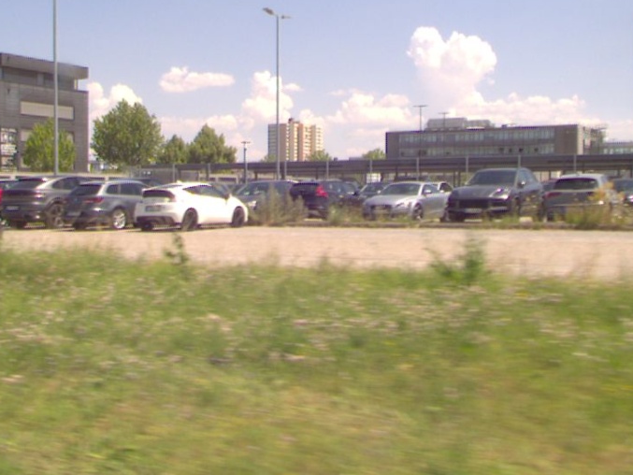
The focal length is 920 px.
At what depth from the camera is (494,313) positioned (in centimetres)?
775

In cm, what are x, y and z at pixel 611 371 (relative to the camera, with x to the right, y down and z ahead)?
(197, 87, 632)

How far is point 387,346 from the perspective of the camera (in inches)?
270

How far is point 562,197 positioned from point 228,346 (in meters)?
20.7

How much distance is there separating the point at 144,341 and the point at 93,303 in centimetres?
130

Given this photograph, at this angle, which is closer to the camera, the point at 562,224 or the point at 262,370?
the point at 262,370

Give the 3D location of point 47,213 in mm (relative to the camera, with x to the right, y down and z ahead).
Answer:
(-8324, -716, 27884)

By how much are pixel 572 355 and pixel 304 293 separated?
2944mm

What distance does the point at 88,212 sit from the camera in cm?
2640

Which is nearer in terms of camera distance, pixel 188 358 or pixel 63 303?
pixel 188 358

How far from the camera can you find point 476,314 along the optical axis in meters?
7.45

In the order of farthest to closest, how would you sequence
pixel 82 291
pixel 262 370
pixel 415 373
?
pixel 82 291, pixel 262 370, pixel 415 373

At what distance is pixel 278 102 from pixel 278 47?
9.36ft

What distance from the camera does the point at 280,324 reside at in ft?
22.8

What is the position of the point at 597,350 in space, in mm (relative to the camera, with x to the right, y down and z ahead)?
(1972, 761, 6598)

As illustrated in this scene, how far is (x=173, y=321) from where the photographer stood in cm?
818

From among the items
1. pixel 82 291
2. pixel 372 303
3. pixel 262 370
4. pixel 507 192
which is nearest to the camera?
pixel 262 370

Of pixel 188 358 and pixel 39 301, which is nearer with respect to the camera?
pixel 188 358

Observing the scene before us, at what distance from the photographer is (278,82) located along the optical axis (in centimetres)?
4905

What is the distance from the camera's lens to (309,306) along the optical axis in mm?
8109

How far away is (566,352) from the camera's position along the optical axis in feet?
21.9

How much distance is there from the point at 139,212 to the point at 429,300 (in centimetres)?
1879

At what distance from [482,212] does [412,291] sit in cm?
1802
